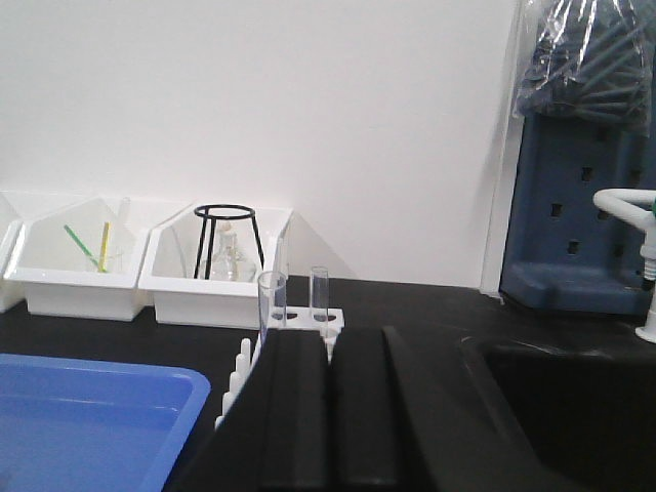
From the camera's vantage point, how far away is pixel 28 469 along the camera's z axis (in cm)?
37.5

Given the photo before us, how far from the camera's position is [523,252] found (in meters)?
0.77

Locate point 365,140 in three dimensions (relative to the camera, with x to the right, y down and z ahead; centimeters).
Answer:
(6.2, -13.8, 77.2)

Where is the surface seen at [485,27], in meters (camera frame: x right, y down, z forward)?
(0.230, -0.292, 0.728)

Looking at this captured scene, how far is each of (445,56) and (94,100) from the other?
20.74 inches

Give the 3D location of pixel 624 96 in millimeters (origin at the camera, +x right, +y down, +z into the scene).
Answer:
(384, -172, 652)

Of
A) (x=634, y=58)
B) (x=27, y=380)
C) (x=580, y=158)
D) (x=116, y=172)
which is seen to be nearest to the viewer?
(x=27, y=380)

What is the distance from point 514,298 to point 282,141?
0.42 metres

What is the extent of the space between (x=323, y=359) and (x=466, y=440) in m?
0.03

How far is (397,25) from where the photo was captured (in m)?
0.73

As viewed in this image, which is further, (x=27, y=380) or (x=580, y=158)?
(x=580, y=158)

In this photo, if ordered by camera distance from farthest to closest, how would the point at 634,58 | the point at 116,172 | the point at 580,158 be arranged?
the point at 116,172
the point at 580,158
the point at 634,58

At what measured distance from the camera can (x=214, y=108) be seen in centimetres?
76.8

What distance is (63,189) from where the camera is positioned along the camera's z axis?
0.81 meters

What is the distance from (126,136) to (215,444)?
2.574ft

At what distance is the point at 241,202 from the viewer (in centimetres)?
80.2

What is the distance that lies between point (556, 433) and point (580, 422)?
0.105 ft

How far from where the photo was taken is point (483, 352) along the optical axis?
61.1 cm

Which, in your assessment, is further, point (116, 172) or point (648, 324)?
point (116, 172)

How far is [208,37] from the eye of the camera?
74.4 centimetres

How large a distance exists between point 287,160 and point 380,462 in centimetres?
72.7

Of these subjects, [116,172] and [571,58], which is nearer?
[571,58]

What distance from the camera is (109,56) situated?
2.478 feet
